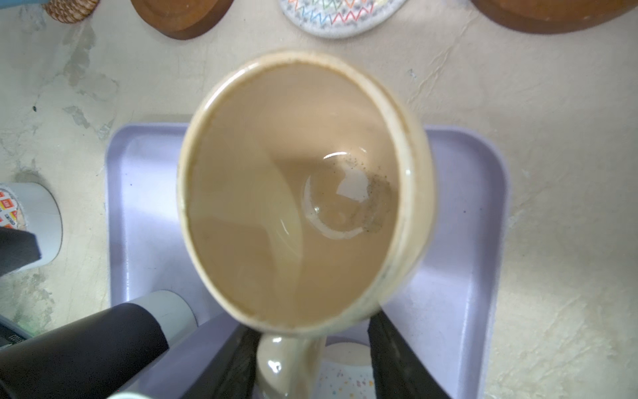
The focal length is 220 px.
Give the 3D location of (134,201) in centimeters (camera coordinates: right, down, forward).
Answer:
(-17.4, 0.3, 21.5)

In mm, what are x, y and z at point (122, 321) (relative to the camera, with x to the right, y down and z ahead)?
(-142, 85, 165)

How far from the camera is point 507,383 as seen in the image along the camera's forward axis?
0.143m

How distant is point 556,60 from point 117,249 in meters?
0.364

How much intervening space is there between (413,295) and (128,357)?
0.642ft

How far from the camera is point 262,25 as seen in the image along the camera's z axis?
0.170m

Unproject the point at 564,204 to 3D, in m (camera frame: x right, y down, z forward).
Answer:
(0.144, 0.004, 0.129)

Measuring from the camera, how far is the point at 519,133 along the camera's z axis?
132 millimetres

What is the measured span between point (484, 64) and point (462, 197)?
7.5cm

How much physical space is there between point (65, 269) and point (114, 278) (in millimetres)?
93

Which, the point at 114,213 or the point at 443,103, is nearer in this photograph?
the point at 443,103

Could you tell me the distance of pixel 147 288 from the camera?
21.9 cm

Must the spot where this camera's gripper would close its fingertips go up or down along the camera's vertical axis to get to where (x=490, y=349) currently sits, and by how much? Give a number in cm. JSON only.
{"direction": "down", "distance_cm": 4.1}

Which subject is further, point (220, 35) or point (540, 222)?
point (220, 35)

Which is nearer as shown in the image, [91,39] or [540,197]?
[540,197]

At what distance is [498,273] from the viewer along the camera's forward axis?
0.140 m

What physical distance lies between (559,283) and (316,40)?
0.210 meters

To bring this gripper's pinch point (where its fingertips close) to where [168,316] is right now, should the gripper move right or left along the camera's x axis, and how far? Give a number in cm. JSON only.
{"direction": "left", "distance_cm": 12.3}

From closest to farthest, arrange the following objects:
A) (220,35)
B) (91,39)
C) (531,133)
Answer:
1. (531,133)
2. (220,35)
3. (91,39)

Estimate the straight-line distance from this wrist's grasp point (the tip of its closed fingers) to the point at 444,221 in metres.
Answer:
0.104

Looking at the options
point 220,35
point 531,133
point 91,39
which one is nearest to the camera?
point 531,133

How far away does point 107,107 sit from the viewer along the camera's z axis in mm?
219

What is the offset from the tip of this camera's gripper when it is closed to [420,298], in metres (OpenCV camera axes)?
(0.071, 0.013, 0.057)

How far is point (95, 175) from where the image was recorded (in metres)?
0.230

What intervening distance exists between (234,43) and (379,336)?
0.676 ft

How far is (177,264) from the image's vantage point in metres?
0.206

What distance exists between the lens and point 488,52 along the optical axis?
0.436 ft
